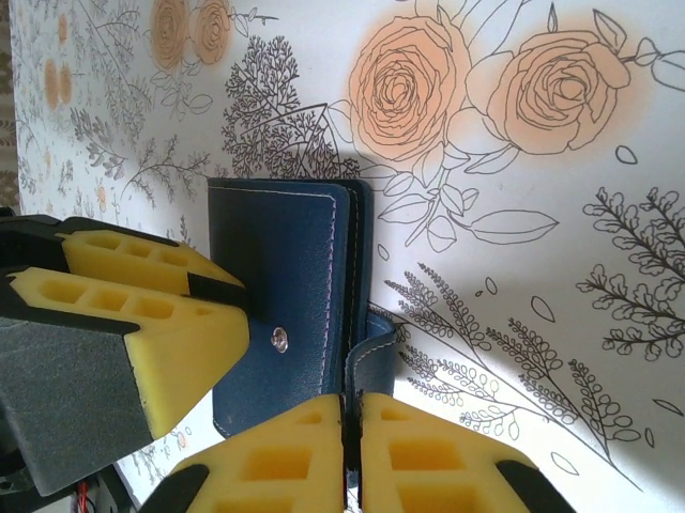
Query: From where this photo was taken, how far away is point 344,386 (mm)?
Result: About 127 mm
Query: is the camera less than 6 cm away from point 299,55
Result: No
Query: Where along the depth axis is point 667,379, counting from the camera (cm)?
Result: About 8.2 cm
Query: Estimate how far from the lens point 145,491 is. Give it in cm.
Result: About 29.6 cm
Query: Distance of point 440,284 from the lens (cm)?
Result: About 11.5 cm
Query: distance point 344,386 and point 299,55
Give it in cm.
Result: About 11.1 cm
